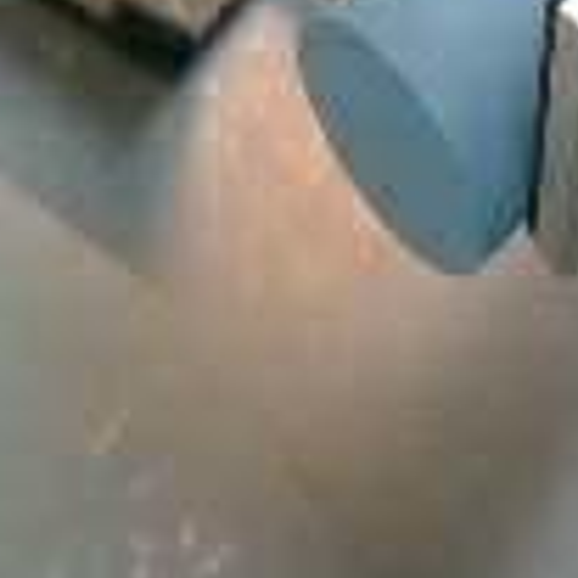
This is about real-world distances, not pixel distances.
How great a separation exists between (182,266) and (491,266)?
8.1cm

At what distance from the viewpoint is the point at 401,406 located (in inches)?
8.30

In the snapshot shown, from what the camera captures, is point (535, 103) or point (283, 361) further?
point (283, 361)

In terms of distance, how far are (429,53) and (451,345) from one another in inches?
4.12

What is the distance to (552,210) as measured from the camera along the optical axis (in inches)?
4.81

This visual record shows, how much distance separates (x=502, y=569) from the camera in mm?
191

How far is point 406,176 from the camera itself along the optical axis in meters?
0.133

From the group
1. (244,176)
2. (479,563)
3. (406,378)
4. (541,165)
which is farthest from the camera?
(244,176)

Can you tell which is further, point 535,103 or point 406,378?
point 406,378

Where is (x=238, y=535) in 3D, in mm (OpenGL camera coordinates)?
(-11, -41, -200)

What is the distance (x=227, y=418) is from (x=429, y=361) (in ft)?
0.164

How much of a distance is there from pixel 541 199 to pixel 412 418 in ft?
0.301

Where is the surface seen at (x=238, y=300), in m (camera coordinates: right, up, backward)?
(-0.012, -0.002, -0.228)

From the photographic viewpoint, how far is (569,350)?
8.41 inches

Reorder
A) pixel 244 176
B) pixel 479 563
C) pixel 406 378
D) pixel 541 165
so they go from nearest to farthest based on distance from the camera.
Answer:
pixel 541 165 → pixel 479 563 → pixel 406 378 → pixel 244 176

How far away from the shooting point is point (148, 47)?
0.888 feet

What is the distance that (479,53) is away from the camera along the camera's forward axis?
12.2 cm

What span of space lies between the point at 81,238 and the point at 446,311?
9.7 centimetres

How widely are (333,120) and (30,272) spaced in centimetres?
12.0

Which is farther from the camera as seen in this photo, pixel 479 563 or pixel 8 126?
pixel 8 126

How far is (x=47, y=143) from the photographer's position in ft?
0.841

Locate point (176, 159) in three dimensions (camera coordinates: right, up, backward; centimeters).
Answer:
(-3.0, 2.7, -25.0)

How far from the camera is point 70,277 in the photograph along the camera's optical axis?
9.27 inches
